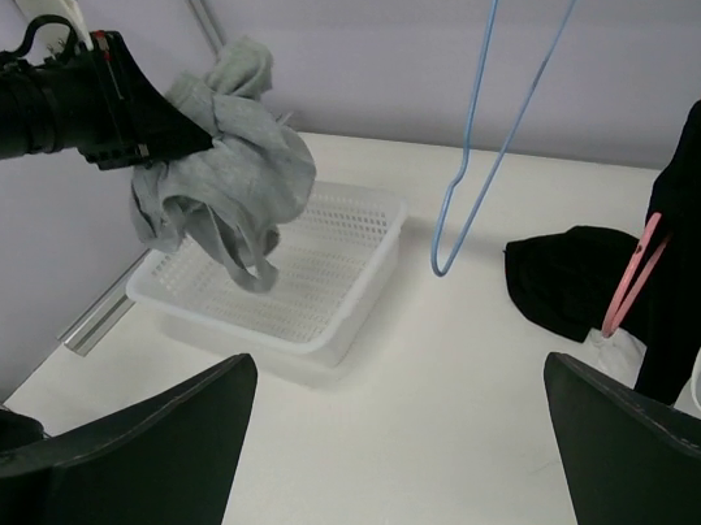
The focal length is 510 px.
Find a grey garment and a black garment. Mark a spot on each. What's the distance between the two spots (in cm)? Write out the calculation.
Grey garment: pixel (225, 196), depth ≈ 48.1 cm
Black garment: pixel (563, 274), depth ≈ 62.7 cm
Difference across the image ≈ 37.4 cm
Depth difference = 62.7 - 48.1 = 14.6 cm
Total distance = √(difference across the image² + depth difference²) = √(37.4² + 14.6²) = 40.1 cm
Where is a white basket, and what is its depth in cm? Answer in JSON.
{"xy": [336, 255], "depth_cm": 78.0}
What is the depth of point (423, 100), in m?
0.89
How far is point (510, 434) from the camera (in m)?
0.55
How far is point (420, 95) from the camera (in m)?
0.88
